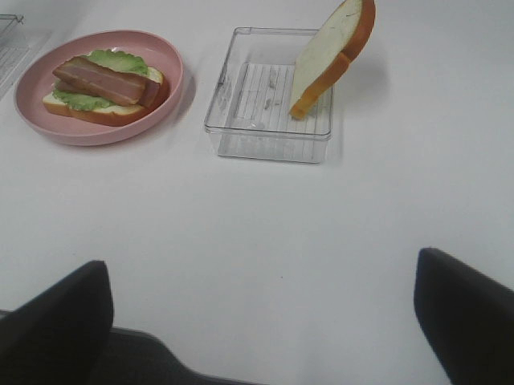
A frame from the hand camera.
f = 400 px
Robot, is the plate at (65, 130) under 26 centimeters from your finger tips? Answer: no
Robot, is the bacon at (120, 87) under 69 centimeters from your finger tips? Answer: yes
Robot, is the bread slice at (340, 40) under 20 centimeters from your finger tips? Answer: no
